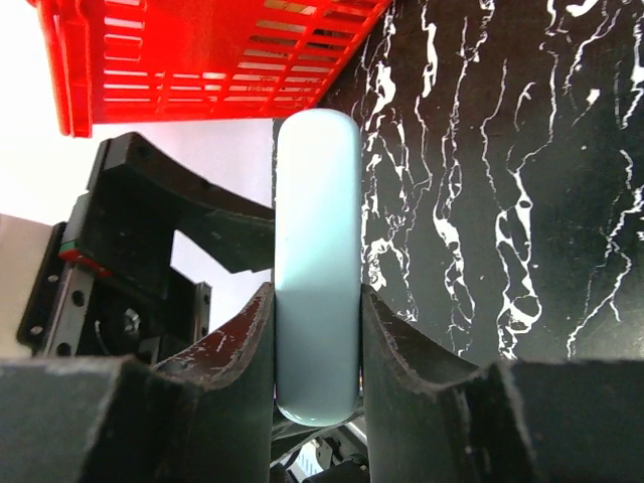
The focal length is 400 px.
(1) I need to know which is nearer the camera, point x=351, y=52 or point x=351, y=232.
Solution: Point x=351, y=232
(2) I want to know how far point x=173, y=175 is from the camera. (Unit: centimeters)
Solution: 18.0 cm
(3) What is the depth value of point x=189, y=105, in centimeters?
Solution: 35.6 cm
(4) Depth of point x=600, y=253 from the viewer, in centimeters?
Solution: 20.5 cm
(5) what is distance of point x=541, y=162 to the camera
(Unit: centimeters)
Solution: 22.8 cm
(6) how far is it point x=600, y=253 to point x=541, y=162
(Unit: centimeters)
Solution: 6.0 cm
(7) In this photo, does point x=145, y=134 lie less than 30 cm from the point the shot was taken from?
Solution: No
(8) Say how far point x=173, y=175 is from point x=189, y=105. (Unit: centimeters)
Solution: 20.8 cm
